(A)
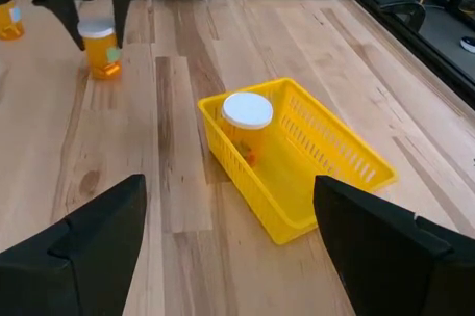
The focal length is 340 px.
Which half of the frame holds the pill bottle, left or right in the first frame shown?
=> Left
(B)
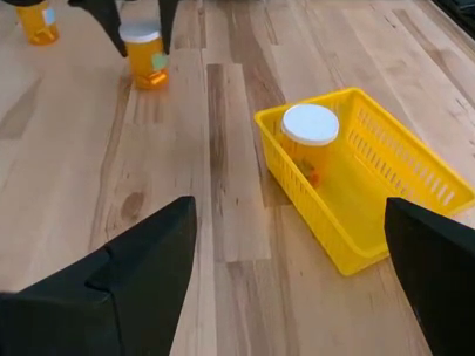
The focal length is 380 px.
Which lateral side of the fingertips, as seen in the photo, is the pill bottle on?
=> Left
